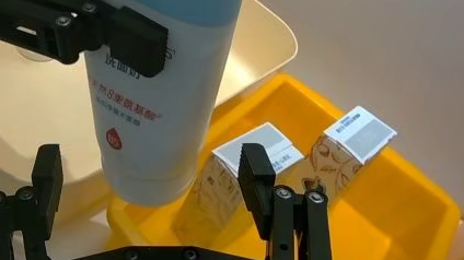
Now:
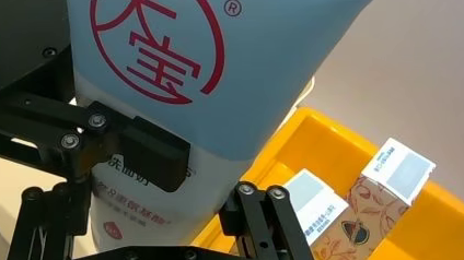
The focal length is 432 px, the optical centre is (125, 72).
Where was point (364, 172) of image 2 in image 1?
[326, 131]
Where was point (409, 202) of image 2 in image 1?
[363, 161]
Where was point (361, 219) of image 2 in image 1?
[320, 176]
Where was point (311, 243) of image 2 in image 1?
hidden
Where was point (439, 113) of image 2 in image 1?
[412, 91]
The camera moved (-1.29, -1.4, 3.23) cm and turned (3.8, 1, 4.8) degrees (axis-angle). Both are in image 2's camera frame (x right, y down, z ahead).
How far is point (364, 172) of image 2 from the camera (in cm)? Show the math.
Same point in image 1: (326, 131)
Lens distortion: small
Corrected for the turn = (326, 131) rotated by (-3.8, -1, -4.8) degrees = (324, 143)
Shift in x = 324 − 364 = -40 px
Pixels from centre = 324 − 125 = 199 px
Depth = (focal length × move right − pixels from centre × move ahead) ÷ shift = (432 × (-1.29) − 199 × 3.23) ÷ (-40) = (-557.28 − 642.77) ÷ (-40) = -1200.05 ÷ (-40) = 30.0 cm
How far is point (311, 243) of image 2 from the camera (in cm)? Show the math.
Same point in image 1: hidden, so can't triangulate
Estimated depth ≈ 24.6 cm
